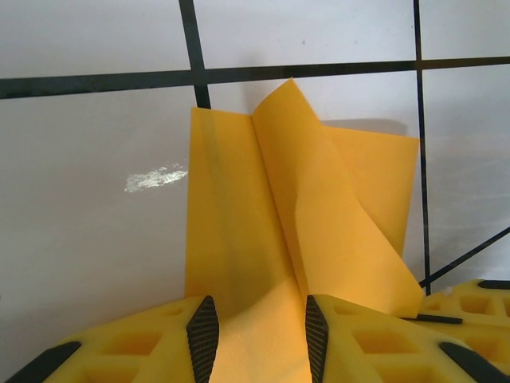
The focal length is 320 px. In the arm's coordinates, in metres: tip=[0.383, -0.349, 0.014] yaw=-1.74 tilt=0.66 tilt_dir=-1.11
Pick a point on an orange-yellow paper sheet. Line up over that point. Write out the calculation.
Orange-yellow paper sheet: at (298, 201)
Going straight down, the gripper lands at: (247, 300)
Error right in the image ≈ 0.014 m
Error up in the image ≈ 0.032 m
Image right, in the arm's axes = (cos(yaw), sin(yaw)) = (cos(-1.74), sin(-1.74)) = (-0.168, -0.986)
Image up, in the arm's axes = (-sin(yaw), cos(yaw)) = (0.986, -0.168)
Move = error right · image right + error up · image up = 0.014 · (-0.168, -0.986) + 0.032 · (0.986, -0.168) = (0.029, -0.019) m
Goal = tip + move = (0.383, -0.349) + (0.029, -0.019) = (0.412, -0.368) m
Distance to move = √(0.029² + (-0.019)²) = 0.035 m
Lined up before the move (within 0.02 m)? 0.035 ≥ 0.02, so no
